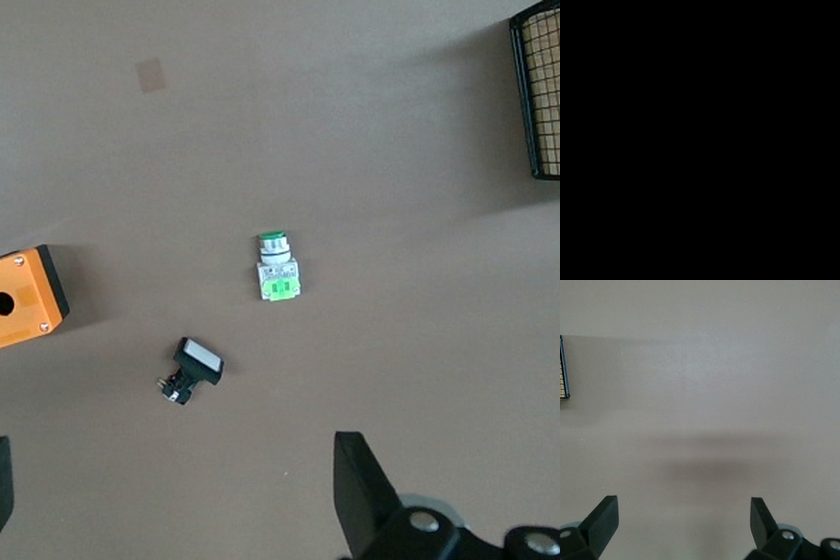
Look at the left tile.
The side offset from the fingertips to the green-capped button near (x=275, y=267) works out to 72 mm right.
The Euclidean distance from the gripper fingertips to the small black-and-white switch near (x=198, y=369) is 377 mm.
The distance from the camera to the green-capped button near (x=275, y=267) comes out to 523 mm.
